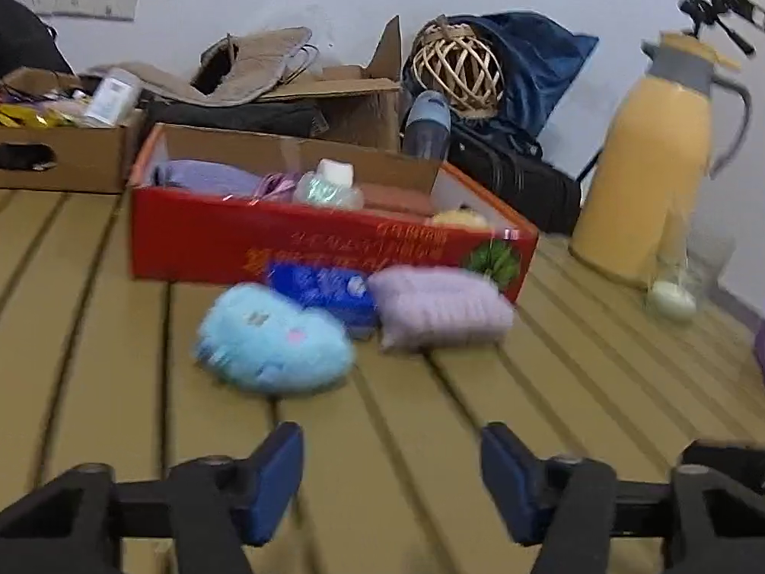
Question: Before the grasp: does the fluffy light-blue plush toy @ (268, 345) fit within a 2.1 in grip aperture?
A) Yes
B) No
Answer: B)

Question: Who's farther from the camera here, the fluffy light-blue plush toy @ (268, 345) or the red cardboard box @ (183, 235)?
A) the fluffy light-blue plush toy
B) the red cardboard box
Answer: B)

